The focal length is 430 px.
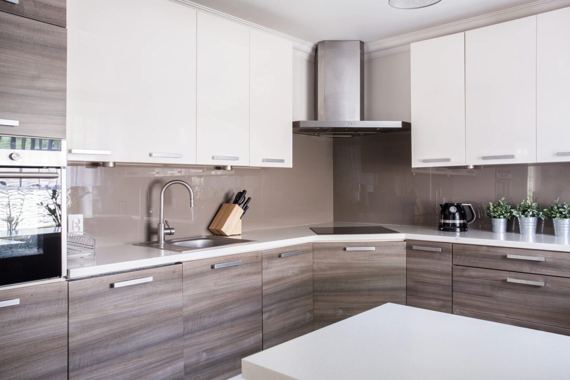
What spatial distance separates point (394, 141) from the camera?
3.71 meters

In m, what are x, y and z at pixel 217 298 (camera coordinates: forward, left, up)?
(2.36, 0.37, -0.59)

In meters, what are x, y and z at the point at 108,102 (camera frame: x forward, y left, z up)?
(2.18, 0.89, 0.44)

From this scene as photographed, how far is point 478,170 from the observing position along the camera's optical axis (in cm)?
330

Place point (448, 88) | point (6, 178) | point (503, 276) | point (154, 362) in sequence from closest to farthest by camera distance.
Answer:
point (6, 178), point (154, 362), point (503, 276), point (448, 88)

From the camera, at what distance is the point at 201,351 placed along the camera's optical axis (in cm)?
228

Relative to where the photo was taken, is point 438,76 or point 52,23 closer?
point 52,23

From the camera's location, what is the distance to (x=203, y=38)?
2602 millimetres

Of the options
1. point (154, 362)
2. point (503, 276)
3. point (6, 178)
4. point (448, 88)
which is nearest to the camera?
point (6, 178)

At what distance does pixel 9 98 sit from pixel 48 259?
2.11 ft

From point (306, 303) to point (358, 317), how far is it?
182 centimetres

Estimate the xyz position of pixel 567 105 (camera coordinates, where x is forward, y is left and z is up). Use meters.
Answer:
(2.60, -1.70, 0.51)

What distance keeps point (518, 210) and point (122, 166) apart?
264 cm

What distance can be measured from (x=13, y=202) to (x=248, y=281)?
4.29 feet

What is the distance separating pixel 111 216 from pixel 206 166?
76 cm

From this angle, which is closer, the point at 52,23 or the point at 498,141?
the point at 52,23

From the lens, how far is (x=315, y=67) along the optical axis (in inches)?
144

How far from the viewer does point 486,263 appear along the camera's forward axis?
104 inches

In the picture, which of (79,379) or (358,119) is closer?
(79,379)

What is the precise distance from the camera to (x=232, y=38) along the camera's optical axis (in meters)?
2.78

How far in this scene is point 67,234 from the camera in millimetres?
2152

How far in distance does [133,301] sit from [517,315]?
2.15 meters

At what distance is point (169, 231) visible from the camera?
9.02 ft
